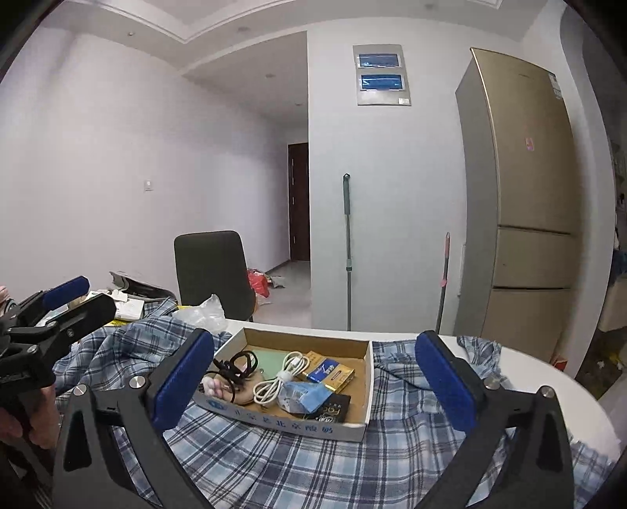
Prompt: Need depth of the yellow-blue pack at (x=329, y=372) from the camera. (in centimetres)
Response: 34 centimetres or so.

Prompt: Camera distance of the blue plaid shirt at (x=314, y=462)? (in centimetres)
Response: Close to 20 centimetres.

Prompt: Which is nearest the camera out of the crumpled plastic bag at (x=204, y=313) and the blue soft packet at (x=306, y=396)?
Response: The blue soft packet, I think.

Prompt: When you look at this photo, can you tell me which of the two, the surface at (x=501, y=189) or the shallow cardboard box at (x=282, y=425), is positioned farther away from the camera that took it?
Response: The surface at (x=501, y=189) sits farther back.

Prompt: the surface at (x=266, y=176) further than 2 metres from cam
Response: yes

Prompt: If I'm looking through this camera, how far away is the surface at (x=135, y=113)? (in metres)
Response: 1.20 metres.

